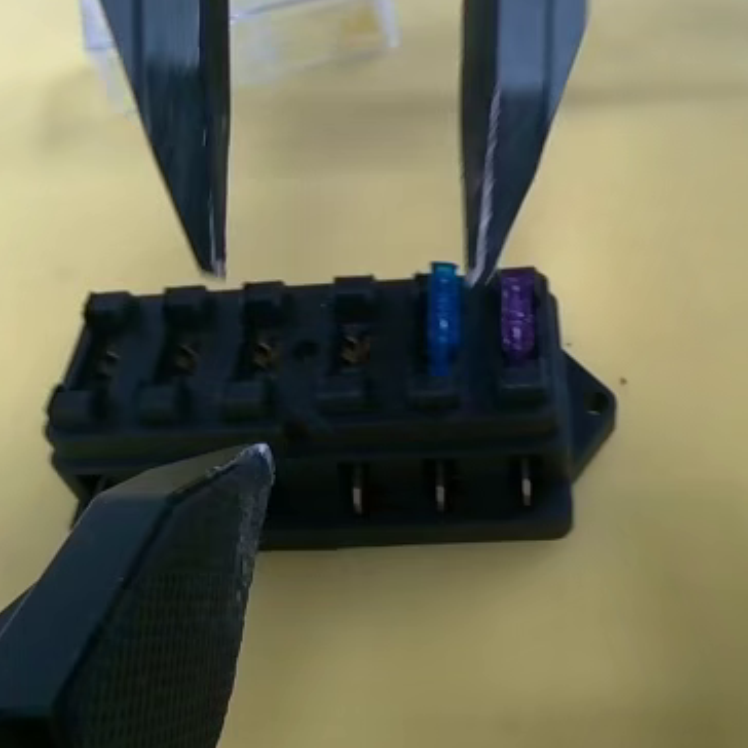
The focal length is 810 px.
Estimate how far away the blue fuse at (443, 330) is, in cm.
14.3
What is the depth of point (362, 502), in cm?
14.1
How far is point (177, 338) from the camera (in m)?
0.15
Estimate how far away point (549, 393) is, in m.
0.13
